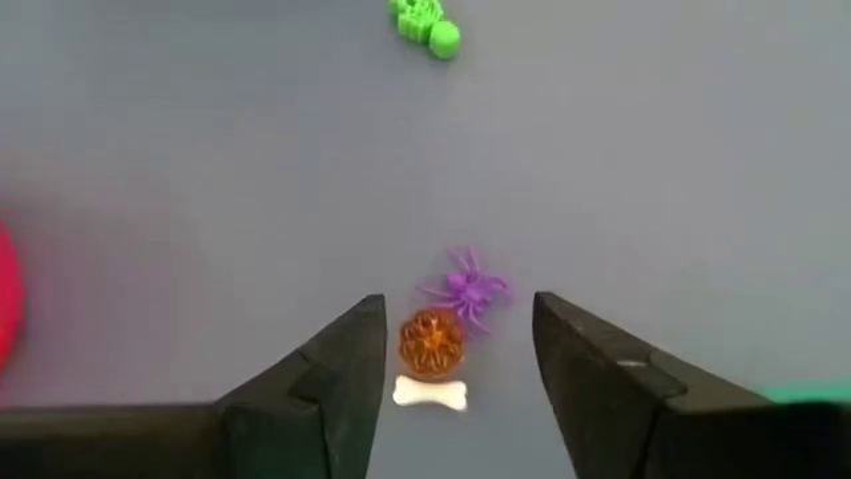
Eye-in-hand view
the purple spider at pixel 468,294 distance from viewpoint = 16.2 cm
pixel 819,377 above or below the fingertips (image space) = below
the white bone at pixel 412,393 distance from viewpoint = 15.0 cm
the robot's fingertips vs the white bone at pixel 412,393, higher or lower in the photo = higher
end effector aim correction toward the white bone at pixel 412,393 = left by 1.4 cm, down by 4.7 cm
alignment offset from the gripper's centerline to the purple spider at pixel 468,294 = right by 0.6 cm, down by 2.1 cm
